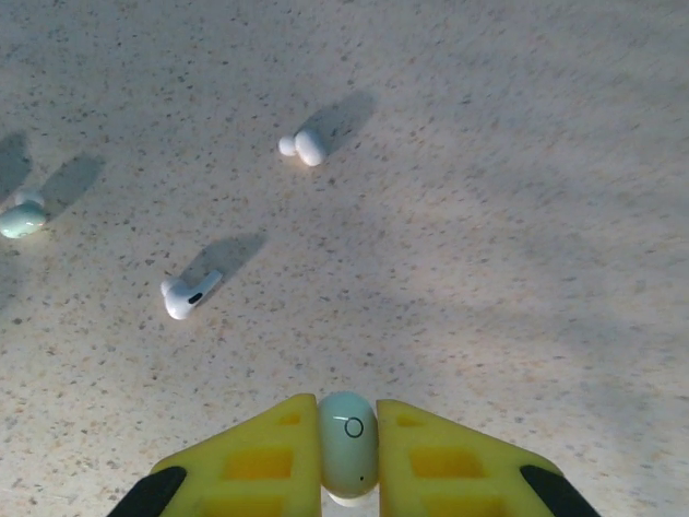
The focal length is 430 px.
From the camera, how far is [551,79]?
0.917ft

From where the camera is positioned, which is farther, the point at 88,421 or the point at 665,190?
the point at 665,190

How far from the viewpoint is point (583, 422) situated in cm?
22.9

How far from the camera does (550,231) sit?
0.832 feet

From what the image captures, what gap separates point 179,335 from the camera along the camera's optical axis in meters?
0.223

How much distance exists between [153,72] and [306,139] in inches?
4.16

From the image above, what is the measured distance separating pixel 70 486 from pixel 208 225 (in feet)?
0.473

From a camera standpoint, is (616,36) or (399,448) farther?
(616,36)

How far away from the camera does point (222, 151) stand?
249 mm

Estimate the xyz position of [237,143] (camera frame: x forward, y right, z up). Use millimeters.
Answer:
(251, -63, 67)

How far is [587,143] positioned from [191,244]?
25.0 centimetres

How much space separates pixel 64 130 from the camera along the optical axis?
0.244m

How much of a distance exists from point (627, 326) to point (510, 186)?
4.12 inches

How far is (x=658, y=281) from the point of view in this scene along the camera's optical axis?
25.2cm

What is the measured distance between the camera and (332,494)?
8.0 cm

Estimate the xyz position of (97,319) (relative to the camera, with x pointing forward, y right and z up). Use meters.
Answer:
(0.221, -0.129, -0.032)

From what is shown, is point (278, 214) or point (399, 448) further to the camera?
point (278, 214)
